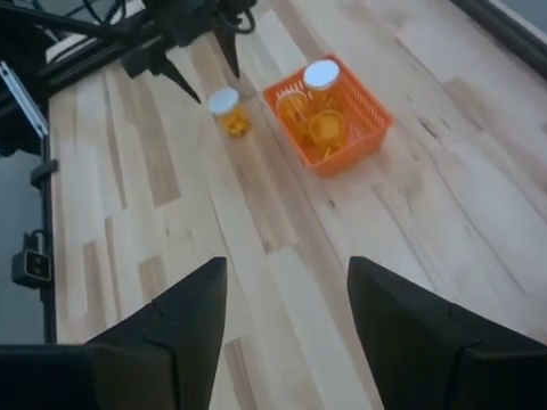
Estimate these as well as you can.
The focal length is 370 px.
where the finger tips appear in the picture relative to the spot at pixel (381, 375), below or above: above
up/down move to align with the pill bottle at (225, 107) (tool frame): up 0.006 m
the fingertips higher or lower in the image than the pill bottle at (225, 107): lower
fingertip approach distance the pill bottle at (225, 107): 0.429 m
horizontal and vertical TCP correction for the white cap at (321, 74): right 0.076 m / up 0.049 m
